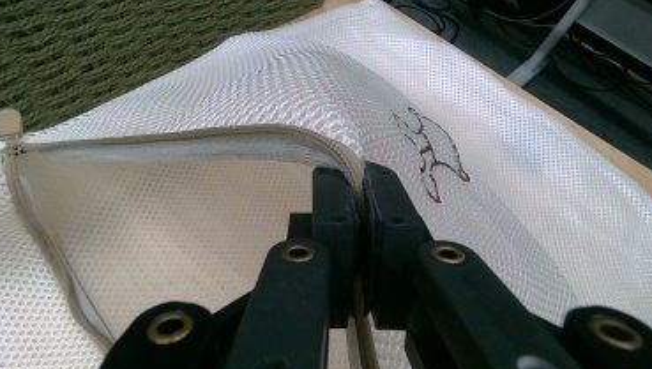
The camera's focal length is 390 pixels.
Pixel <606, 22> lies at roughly 132.6 centimetres from the camera.
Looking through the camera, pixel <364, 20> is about 40.3 centimetres away.
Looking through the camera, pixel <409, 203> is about 8.8 centimetres away.
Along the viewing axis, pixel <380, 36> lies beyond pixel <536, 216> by 7.8 centimetres.
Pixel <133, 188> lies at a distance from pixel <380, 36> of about 27.7 centimetres.
